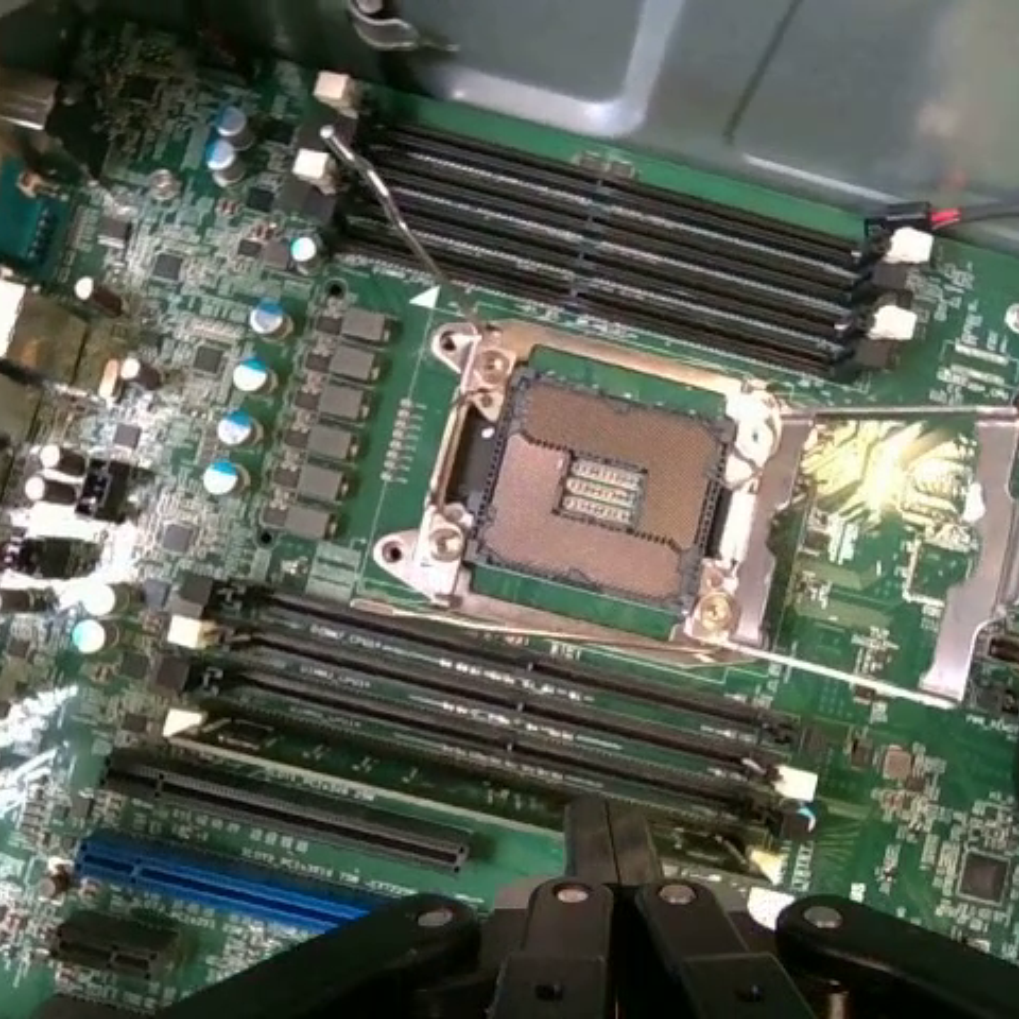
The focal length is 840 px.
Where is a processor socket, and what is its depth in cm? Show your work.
Location: (589, 487)
Opposite edges: (493, 464), (712, 515)
Apparent span = √((712 - 493)² + (515 - 464)²) = 225 px
Real span ≈ 5.8 cm
Distance from the camera = focal length × real span / apparent span = 840 × 5.8 / 225 = 21.7 cm
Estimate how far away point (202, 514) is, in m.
0.212
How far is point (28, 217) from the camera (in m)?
0.209
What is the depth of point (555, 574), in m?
0.213
